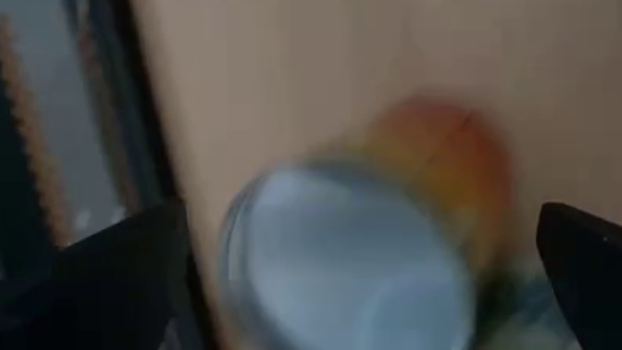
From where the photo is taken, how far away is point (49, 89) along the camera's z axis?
340 millimetres

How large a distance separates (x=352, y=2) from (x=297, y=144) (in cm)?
7.0

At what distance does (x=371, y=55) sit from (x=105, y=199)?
0.22 metres

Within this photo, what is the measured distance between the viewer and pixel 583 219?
94 millimetres

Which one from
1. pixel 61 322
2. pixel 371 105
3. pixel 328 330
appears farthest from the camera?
pixel 371 105

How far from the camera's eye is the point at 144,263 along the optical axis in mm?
85

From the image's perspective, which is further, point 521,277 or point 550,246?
point 521,277

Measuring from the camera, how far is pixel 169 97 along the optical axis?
0.29 meters

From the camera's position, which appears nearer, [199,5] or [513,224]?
[513,224]

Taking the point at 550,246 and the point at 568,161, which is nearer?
the point at 550,246

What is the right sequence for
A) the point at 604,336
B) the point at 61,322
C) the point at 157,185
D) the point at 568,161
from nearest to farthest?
the point at 61,322 < the point at 604,336 < the point at 568,161 < the point at 157,185

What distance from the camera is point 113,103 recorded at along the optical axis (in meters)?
0.32

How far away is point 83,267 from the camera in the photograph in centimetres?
7.4

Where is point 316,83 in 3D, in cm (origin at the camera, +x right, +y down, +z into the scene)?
(0.3, -4.1, 22.3)

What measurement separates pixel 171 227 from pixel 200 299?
24.9cm

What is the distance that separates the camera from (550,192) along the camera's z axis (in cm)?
18.8

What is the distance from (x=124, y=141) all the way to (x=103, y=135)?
0.02 metres

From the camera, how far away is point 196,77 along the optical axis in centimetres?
25.7

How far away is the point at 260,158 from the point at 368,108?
67 mm

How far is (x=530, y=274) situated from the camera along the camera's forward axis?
20.0cm

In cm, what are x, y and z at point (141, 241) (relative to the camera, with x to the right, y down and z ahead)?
(-2.8, 1.1, 8.5)

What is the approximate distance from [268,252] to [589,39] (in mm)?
132

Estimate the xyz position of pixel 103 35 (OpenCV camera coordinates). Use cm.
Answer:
(-12.5, -8.5, 30.5)
